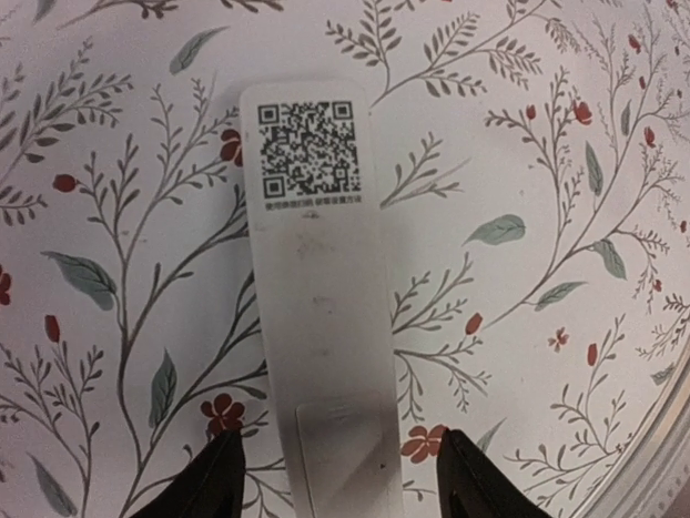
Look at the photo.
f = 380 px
**Say which is nearer to the lens: pixel (659, 148) or pixel (462, 503).**
pixel (462, 503)

**What's the range from the camera to pixel (377, 428)?**
10.2cm

**How far into the scene is pixel (114, 478), counting from the camera?**
10.6cm

**Estimate depth: pixel (293, 179).**
9.4cm

**Give me the range from the camera to pixel (278, 210).**
9.4cm

**For this image, determine the depth of pixel (293, 450).**
9.8cm

